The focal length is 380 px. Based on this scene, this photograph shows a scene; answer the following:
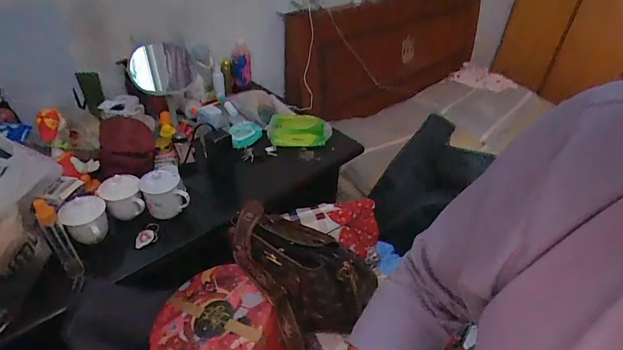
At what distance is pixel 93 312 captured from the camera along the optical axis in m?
0.718

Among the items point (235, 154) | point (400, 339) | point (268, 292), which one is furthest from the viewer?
point (235, 154)

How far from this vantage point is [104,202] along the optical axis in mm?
878

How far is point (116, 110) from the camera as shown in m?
1.306

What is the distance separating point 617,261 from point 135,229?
95.8 centimetres

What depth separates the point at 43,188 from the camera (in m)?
0.865

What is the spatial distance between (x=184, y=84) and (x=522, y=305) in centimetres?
182.4

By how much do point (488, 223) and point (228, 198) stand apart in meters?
1.144

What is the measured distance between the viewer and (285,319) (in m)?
0.804

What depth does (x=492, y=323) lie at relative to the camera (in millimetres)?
282

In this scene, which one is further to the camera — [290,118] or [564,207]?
[290,118]

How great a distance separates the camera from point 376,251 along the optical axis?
1.106 meters

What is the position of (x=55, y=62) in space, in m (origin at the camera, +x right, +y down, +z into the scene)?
(-0.871, -0.384, 1.294)

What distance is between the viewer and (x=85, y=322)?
0.700 meters

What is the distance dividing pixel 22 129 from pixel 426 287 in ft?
3.446

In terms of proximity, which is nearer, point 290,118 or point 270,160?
point 270,160

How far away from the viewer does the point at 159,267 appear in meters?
0.932

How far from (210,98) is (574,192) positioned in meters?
1.610

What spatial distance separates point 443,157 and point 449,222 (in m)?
0.853

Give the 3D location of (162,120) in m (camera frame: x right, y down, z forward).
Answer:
(-0.521, -0.192, 1.332)

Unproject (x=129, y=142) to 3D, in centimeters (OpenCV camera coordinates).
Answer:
(-50.6, -9.1, 105.5)

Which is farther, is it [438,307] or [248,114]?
[248,114]

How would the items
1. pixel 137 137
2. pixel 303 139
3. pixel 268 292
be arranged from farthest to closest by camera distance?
pixel 303 139 → pixel 137 137 → pixel 268 292
